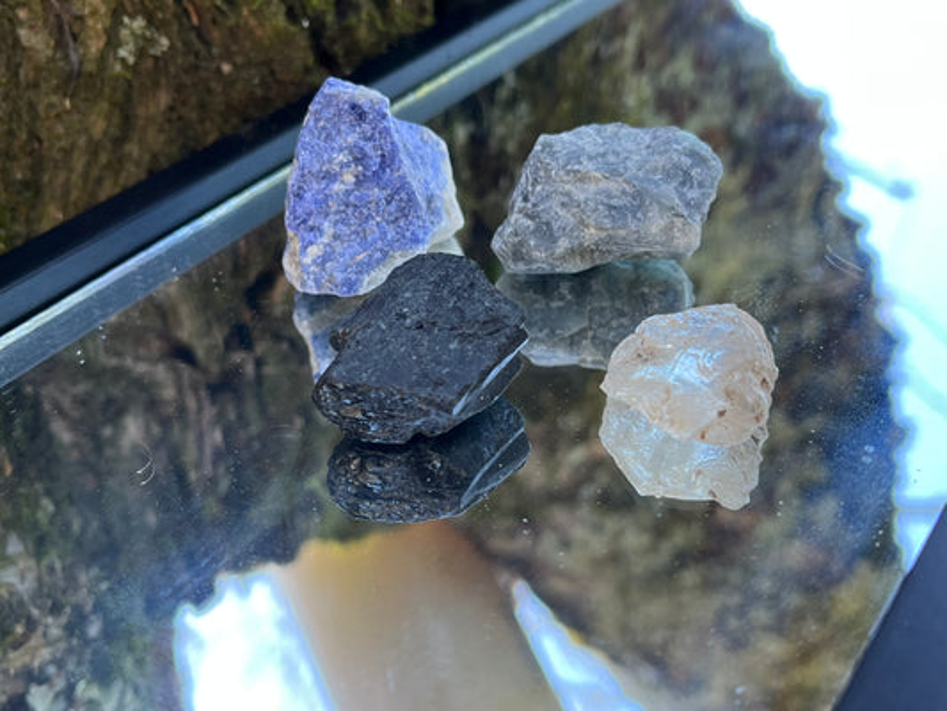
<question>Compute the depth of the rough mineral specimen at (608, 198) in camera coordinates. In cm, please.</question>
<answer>About 21.9 centimetres.</answer>
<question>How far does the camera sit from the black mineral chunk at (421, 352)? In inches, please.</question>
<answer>About 7.8 inches.</answer>
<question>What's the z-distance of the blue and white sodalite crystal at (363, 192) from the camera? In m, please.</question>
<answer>About 0.220 metres.</answer>
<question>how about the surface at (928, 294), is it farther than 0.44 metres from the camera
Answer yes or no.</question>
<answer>No.</answer>
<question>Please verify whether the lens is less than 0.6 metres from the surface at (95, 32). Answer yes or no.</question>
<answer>Yes.</answer>
